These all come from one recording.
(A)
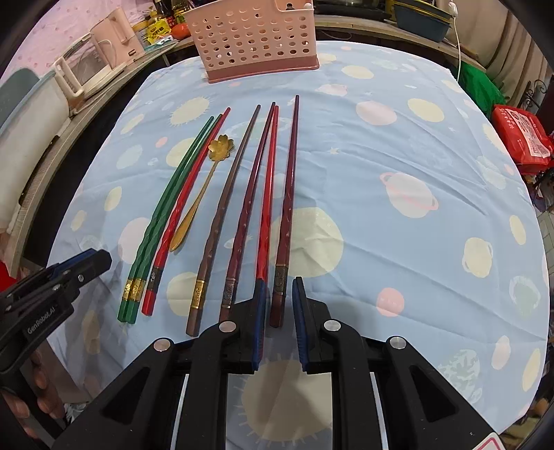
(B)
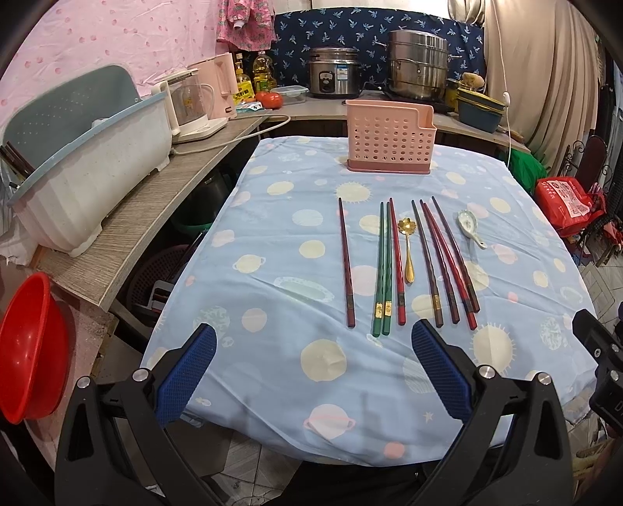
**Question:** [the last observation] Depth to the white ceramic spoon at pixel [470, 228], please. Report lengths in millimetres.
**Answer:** Depth: 334 millimeters.

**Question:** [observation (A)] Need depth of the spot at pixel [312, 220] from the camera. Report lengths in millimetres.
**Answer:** Looks like 150 millimeters.

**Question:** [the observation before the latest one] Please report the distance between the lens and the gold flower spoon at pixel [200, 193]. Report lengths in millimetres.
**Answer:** Looks like 177 millimeters.

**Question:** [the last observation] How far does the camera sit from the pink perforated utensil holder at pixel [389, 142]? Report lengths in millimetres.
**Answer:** 424 millimeters from the camera.

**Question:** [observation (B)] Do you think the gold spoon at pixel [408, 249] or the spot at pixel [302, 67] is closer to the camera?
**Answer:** That's the gold spoon at pixel [408, 249].

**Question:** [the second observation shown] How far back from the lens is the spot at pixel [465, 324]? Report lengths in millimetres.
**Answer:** I'd estimate 228 millimeters.

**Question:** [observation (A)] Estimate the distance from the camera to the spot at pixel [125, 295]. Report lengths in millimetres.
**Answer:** 141 millimeters from the camera.

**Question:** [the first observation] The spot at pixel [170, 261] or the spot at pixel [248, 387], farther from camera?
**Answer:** The spot at pixel [170, 261] is deeper.

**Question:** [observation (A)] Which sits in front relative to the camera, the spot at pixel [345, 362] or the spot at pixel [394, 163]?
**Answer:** I'd say the spot at pixel [345, 362].

